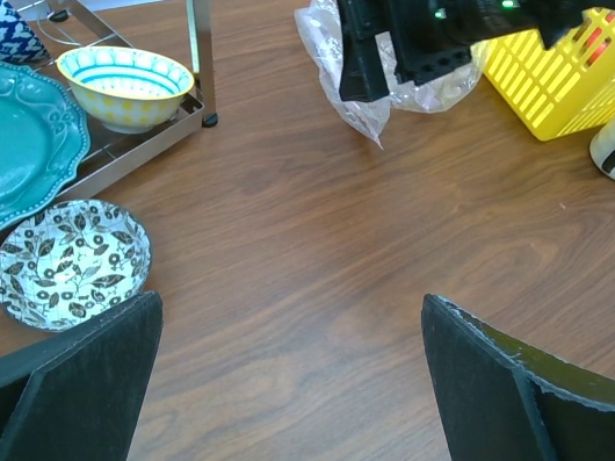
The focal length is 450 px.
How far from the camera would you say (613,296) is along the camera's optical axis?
0.474m

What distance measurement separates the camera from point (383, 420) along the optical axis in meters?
0.381

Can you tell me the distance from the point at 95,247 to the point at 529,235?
449 millimetres

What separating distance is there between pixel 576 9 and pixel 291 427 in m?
0.353

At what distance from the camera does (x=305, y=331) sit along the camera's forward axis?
1.349ft

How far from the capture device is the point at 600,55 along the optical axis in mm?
450

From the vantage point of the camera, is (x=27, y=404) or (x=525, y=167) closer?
(x=27, y=404)

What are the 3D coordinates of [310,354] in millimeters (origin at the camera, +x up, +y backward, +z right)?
(-110, -401, 3)

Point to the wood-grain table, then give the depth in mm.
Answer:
[287,214], 471 mm

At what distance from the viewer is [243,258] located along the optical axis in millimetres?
439

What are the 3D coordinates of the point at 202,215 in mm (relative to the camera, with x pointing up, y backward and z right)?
(15, -457, -105)

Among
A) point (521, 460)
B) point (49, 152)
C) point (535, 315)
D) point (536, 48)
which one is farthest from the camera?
point (536, 48)

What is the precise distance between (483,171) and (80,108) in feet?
1.447

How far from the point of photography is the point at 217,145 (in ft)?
1.653

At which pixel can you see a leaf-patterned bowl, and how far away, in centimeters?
(71, 261), 40.1 centimeters

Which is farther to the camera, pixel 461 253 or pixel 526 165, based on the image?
pixel 526 165

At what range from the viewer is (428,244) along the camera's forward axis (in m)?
0.476

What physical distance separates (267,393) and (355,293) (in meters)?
0.124

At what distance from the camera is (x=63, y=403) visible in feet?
0.287
